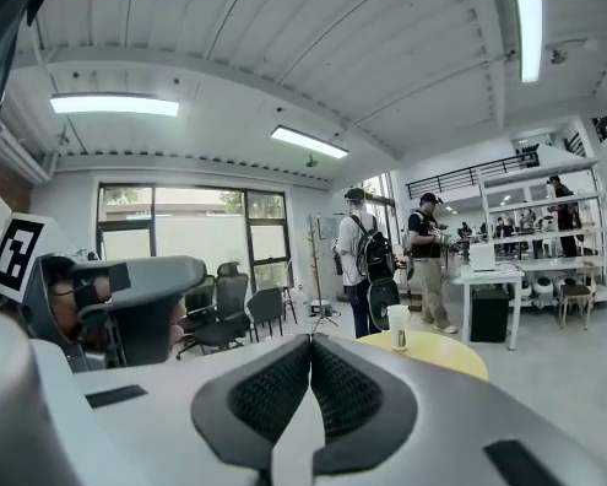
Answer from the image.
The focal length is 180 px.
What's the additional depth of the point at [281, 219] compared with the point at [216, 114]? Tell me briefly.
About 2.2 meters.
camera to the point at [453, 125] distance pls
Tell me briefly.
Somewhere near 2.2 meters.
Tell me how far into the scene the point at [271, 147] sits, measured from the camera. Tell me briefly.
That's 2.8 meters.
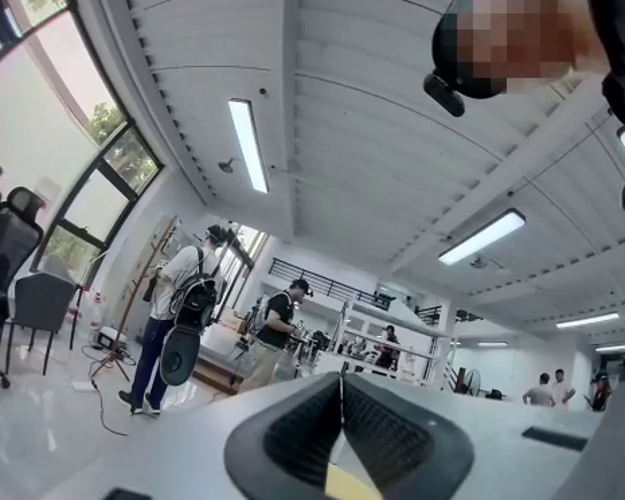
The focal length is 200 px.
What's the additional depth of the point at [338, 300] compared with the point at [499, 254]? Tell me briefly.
About 3.4 meters.
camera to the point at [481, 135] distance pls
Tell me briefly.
Somewhere near 1.2 meters.
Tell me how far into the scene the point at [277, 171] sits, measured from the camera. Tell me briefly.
That's 2.6 meters.
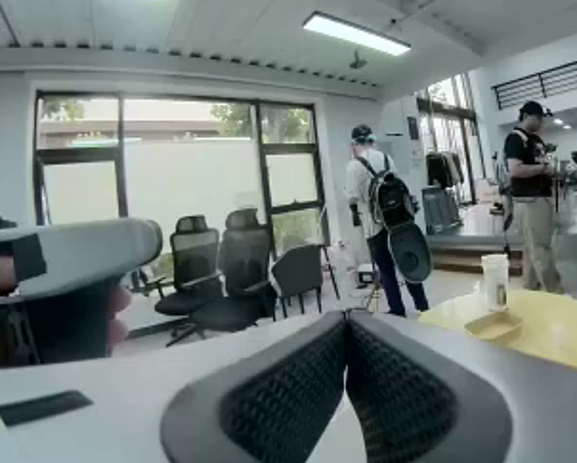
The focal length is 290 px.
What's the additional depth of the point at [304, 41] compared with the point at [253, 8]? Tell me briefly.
About 0.6 meters.
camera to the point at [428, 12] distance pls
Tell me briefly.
Somewhere near 2.1 meters.
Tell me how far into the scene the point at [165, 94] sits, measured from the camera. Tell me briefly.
That's 3.1 meters.
